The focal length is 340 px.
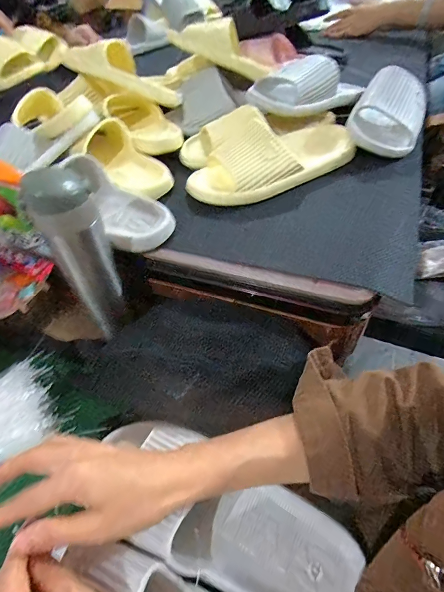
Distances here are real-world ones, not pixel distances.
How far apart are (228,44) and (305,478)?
0.67 meters

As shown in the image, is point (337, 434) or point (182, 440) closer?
point (337, 434)

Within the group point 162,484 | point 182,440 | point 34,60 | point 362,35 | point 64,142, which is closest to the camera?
point 162,484

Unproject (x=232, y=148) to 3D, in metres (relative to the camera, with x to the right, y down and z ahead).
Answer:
(0.015, -0.212, 0.480)

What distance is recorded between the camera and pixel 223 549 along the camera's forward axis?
0.29 m

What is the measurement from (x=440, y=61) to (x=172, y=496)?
1.43 metres

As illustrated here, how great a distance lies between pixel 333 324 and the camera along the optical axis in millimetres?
392

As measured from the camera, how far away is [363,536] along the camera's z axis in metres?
0.31

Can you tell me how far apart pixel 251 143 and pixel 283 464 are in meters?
0.40

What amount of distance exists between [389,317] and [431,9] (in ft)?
2.41

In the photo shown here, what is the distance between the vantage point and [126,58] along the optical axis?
61.3 cm

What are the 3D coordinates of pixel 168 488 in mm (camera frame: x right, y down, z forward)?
(-40, 142, 247)

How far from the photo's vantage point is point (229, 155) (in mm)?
479

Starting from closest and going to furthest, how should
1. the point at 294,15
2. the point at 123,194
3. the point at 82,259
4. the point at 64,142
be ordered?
1. the point at 82,259
2. the point at 123,194
3. the point at 64,142
4. the point at 294,15

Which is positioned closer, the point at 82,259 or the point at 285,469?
the point at 285,469

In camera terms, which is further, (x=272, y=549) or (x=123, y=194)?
(x=123, y=194)

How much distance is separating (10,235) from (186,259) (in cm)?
24.9

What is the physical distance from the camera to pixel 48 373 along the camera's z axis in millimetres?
416

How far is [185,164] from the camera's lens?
0.54 meters

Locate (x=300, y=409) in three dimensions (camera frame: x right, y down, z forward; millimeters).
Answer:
(69, 100, 295)

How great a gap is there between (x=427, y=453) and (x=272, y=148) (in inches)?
15.15

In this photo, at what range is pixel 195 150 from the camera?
1.792 feet

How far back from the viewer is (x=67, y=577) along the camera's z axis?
0.23 metres
